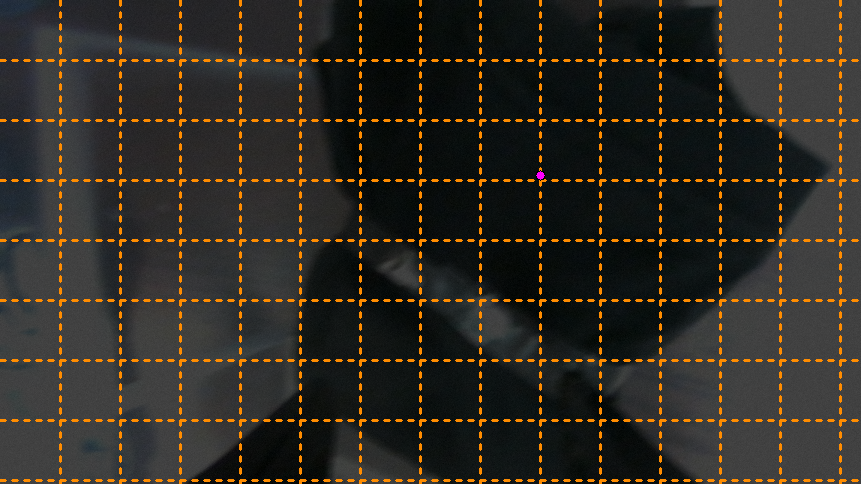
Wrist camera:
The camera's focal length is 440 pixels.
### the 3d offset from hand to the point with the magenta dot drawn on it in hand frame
0.028 metres to the right, 0.041 metres up, 0.034 metres forward

